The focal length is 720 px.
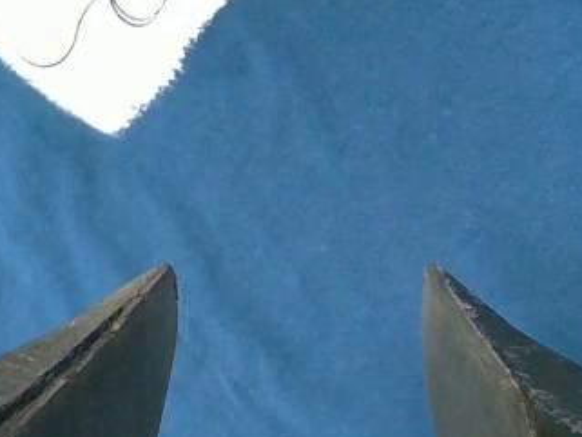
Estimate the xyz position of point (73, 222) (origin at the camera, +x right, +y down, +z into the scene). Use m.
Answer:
(-0.087, 0.001, 0.292)

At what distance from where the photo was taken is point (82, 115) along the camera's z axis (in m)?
0.285

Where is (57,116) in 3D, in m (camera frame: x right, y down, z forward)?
(-0.094, -0.041, 0.289)

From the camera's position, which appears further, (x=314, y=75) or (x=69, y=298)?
(x=69, y=298)

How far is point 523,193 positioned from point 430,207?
0.030m

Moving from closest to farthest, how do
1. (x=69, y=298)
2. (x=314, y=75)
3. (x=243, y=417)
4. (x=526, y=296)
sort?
(x=526, y=296) → (x=314, y=75) → (x=243, y=417) → (x=69, y=298)

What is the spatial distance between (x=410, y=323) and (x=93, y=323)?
0.481 ft

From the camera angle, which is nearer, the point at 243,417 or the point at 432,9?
the point at 432,9

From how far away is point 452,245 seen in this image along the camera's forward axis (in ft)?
0.762

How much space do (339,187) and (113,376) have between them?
0.148 m

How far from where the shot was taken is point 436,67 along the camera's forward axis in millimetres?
229

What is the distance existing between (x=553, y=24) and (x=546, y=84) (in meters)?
0.018

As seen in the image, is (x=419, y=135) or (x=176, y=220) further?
(x=176, y=220)

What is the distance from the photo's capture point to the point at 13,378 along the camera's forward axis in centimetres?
9.1

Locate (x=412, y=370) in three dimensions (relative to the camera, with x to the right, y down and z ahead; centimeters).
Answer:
(4.1, 5.1, 24.1)

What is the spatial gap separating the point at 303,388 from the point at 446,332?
146mm

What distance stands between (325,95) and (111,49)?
8.9 cm

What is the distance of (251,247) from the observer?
0.858 feet

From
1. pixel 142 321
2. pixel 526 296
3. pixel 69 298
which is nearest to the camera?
pixel 142 321

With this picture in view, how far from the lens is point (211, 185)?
266mm

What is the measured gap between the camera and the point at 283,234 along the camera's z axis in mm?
256

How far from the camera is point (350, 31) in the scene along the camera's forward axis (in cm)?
24.0

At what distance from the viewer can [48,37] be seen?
284 mm
